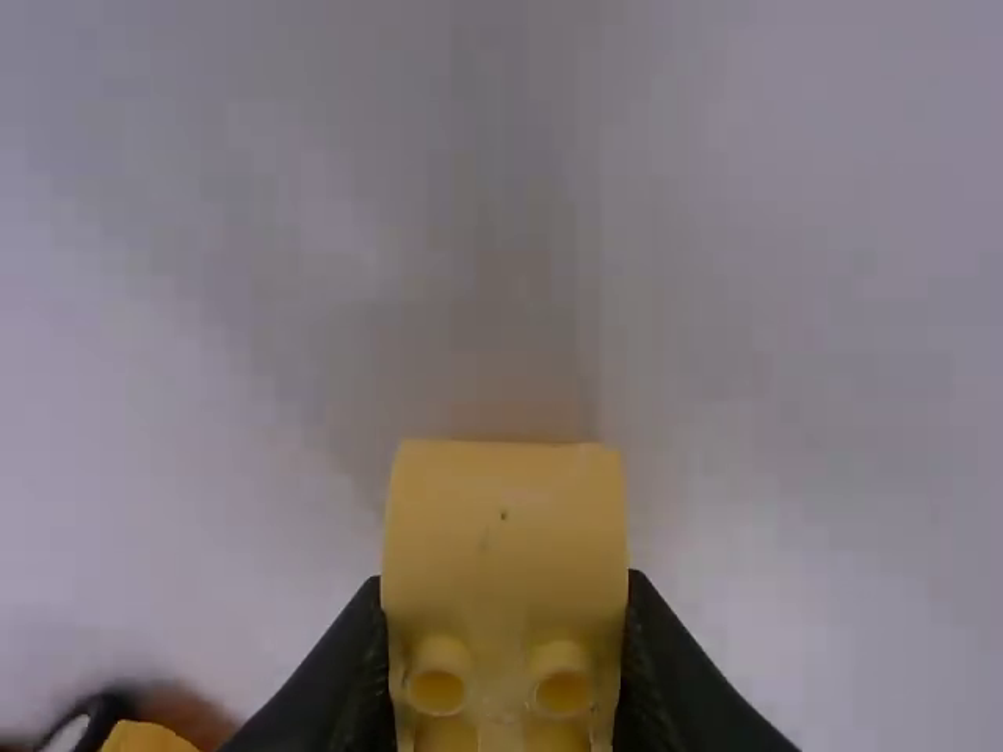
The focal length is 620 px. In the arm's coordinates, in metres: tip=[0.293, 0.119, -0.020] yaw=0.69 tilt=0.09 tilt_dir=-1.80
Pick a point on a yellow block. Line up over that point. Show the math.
Yellow block: at (505, 541)
Where the gripper would land: (507, 608)
Gap right in the picture ~ 0.000 m
Gap up in the picture ~ 0.021 m
Picture right, in the arm's axes = (cos(yaw), sin(yaw)) = (cos(0.69), sin(0.69)) = (0.771, 0.637)
Picture up, in the arm's axes = (-sin(yaw), cos(yaw)) = (-0.637, 0.771)
Move = gap right * picture right + gap up * picture up = 0.000 * (0.771, 0.637) + 0.021 * (-0.637, 0.771) = (-0.013, 0.016) m
Target = tip + move = (0.293, 0.119) + (-0.013, 0.016) = (0.280, 0.135) m
Length of the move = sqrt((-0.013)**2 + 0.016**2) = 0.021 m
Lined up before the move (within 0.02 m)? 0.021 >= 0.02, so no
